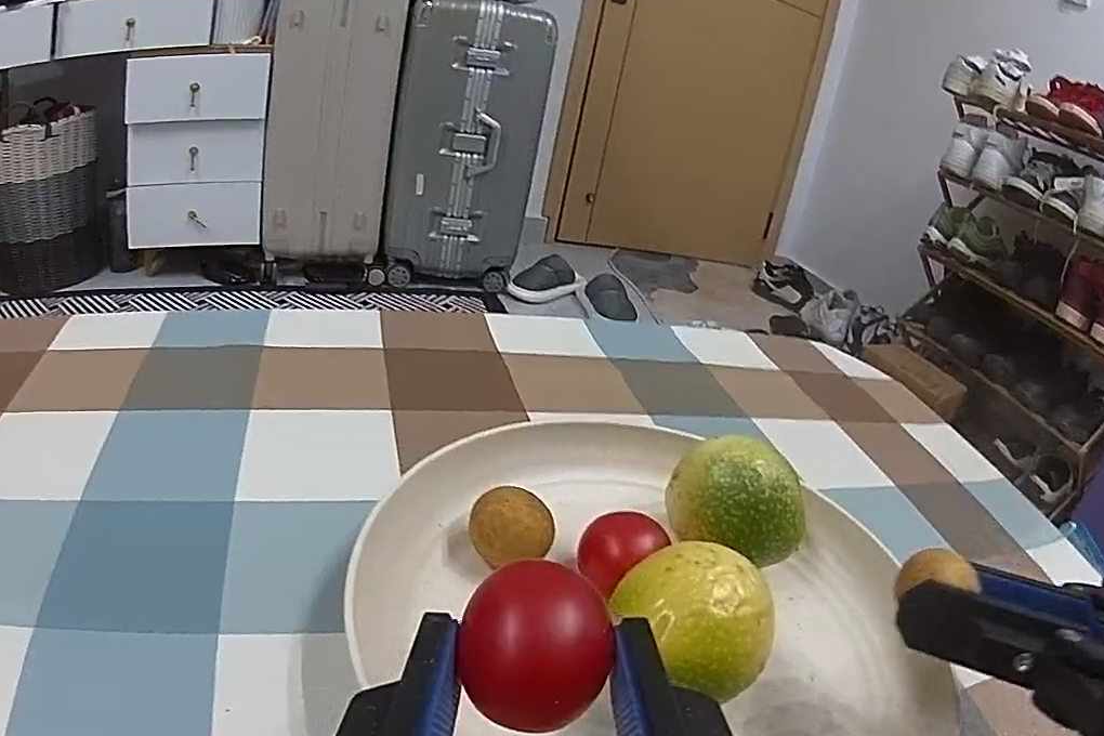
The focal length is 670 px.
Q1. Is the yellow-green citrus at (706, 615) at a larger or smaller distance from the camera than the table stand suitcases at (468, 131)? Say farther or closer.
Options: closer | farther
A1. closer

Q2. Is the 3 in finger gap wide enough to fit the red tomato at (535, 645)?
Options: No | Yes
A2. Yes

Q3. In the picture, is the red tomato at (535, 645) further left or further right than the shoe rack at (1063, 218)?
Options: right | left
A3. left

